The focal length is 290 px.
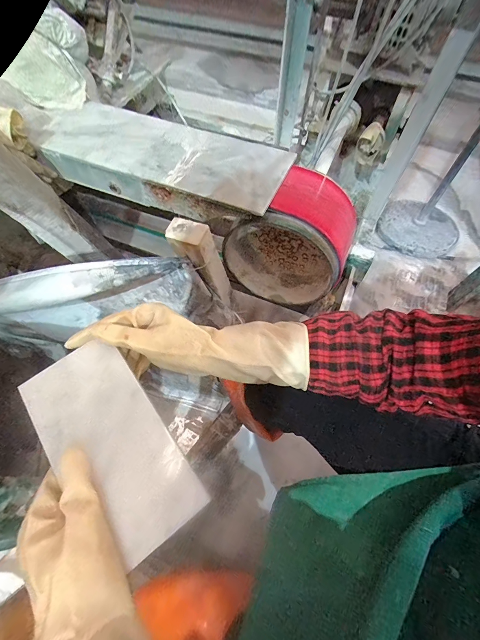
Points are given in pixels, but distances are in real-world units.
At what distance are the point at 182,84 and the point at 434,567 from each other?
292.6 centimetres

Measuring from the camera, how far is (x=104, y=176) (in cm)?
62.1

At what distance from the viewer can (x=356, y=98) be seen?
87.7 cm

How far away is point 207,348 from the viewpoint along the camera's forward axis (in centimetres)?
31.5

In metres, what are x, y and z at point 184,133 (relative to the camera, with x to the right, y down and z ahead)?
(-0.124, -0.414, 0.653)

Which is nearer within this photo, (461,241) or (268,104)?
(461,241)

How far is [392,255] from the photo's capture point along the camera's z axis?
1452mm

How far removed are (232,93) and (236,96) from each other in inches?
1.36

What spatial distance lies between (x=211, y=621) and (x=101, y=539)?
0.377 meters

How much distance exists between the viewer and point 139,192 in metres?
0.615

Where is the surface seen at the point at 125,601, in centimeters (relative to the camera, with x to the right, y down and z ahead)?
(-8.2, 20.1, 21.0)

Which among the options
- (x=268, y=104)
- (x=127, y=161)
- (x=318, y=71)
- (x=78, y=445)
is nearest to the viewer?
(x=78, y=445)

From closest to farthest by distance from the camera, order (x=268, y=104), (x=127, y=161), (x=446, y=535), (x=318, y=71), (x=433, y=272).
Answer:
(x=446, y=535) → (x=127, y=161) → (x=318, y=71) → (x=433, y=272) → (x=268, y=104)

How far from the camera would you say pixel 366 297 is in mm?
1403

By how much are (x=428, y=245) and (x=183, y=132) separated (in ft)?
4.308

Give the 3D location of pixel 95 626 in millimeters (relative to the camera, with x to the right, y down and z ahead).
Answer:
(-95, 201, 193)

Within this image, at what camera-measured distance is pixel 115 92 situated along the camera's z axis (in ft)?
2.791

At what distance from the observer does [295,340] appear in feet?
1.035

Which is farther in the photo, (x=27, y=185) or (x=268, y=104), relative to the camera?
(x=268, y=104)

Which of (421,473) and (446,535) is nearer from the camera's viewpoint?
(446,535)

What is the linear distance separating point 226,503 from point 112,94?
1.263 meters

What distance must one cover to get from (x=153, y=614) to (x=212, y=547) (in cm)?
45.4

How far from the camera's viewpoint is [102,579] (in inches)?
8.17
